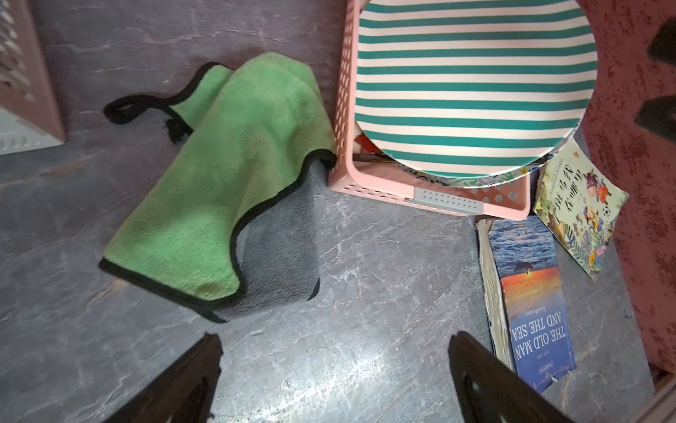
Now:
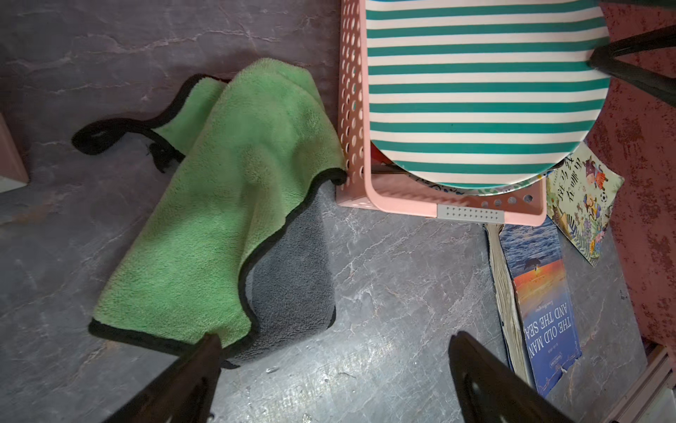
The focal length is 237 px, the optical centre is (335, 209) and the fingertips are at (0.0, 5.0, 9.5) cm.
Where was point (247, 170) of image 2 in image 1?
[247, 146]
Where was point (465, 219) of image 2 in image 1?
[446, 208]
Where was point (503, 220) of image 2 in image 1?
[482, 210]
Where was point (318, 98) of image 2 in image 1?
[317, 91]
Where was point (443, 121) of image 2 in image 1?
[431, 116]
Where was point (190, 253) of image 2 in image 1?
[191, 214]
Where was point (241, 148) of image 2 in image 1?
[244, 128]
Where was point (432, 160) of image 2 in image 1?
[419, 151]
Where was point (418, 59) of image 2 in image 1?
[409, 61]
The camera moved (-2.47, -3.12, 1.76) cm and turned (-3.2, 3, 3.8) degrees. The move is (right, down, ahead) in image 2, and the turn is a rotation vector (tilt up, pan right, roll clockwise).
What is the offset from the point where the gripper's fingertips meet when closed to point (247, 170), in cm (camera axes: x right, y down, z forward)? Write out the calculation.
In image 1: (247, 146)
Lens distortion: small, but non-square pixels can throw off triangulation
Estimated depth ≈ 20.1 cm
Right of the camera ≈ -7.5 cm
Down from the camera ≈ -3.1 cm
Offset = (right, down, depth) - fingertips = (-7.5, -3.1, 20.1) - (0.0, 5.0, 9.5) = (-7.5, -8.1, 10.6) cm
If I closed now, would that point be between the fingertips? no
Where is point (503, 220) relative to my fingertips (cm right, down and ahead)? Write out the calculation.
In image 1: (482, 210)
Lens distortion: small
With the camera's turn undone = (482, 210) rotated by (3.2, -3, -3.8) degrees = (465, 188)
Disparity in x = 465 - 503 = -38 px
Pixels from centre = 465 - 335 = 130 px
Depth = (focal length * move right - pixels from centre * move ahead) / disparity = (237 * (-2.47) - 130 * 1.76) / (-38) = (-585.39 - 228.8) / (-38) = -814.19 / (-38) = 21.4 cm
Right of the camera = (x - centre x) * depth / focal length = (503 - 335) * 21.4 / 237 = 15.2 cm
Down from the camera = (y - centre y) * depth / focal length = (220 - 209) * 21.4 / 237 = 1.0 cm
Offset = (right, down, depth) - fingertips = (15.2, 1.0, 21.4) - (0.0, 5.0, 9.5) = (15.2, -4.0, 11.9) cm
If I closed now, would that point be between the fingertips? no
